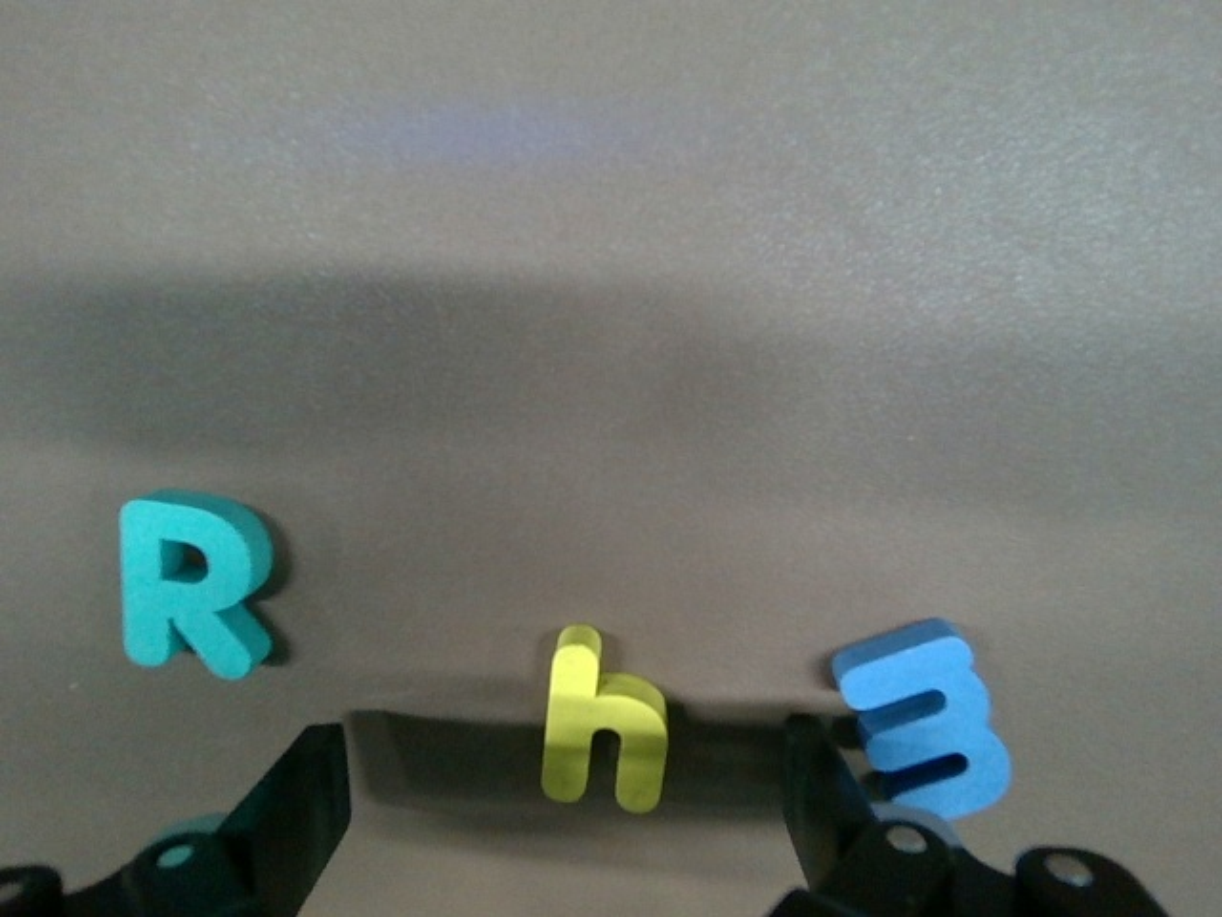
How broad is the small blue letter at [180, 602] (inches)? Something like 1.0 inches.
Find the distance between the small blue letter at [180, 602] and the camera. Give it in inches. The small blue letter at [180, 602] sits about 5.5 inches away.
